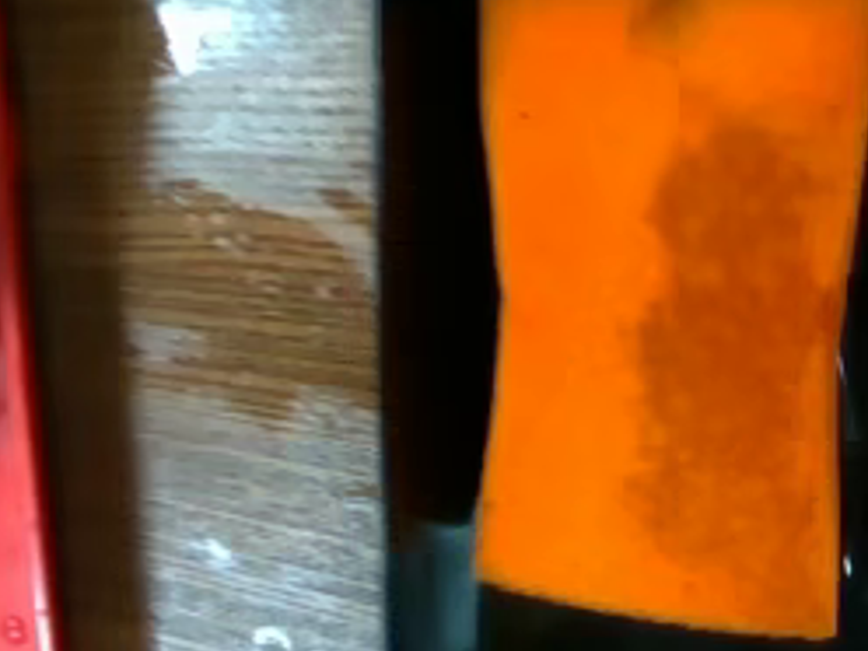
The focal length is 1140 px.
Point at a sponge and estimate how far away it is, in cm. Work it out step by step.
Location: (684, 306)
Edge pixels: (503, 305), (846, 308)
Size in the image = sqrt((846 - 503)^2 + (308 - 305)^2) = 343 px
Actual size ≈ 4.8 cm
Distance from the camera = focal length * actual size / size in the image = 1140 * 4.8 / 343 = 16.0 cm
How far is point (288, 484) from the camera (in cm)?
22.7
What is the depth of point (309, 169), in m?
0.213
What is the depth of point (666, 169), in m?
0.158
